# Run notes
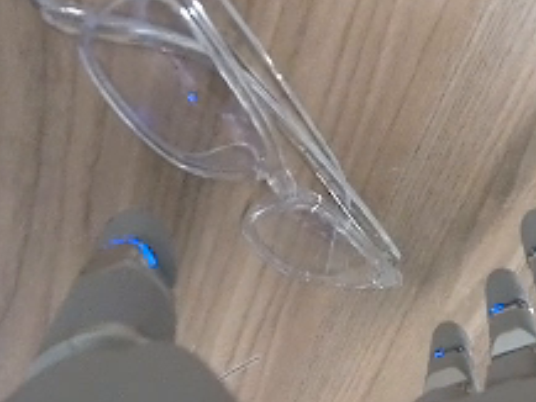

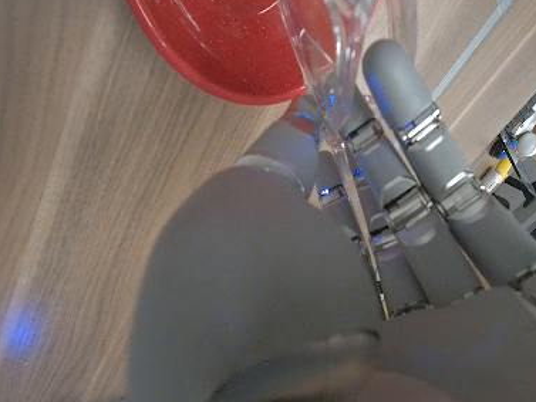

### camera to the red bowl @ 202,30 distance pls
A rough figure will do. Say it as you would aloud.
Two hundred thirty-one millimetres.

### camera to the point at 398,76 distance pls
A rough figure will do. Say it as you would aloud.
One hundred millimetres.

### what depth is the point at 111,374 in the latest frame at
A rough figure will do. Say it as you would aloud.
Five hundred eight millimetres.

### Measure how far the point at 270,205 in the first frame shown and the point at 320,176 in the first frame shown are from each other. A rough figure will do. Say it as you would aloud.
Twenty-one millimetres.

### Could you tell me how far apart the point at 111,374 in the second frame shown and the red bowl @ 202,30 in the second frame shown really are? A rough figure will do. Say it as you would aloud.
Four hundred seventy-four millimetres.

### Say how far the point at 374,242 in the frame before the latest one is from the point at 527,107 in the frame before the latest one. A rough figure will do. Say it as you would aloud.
Eighty millimetres.

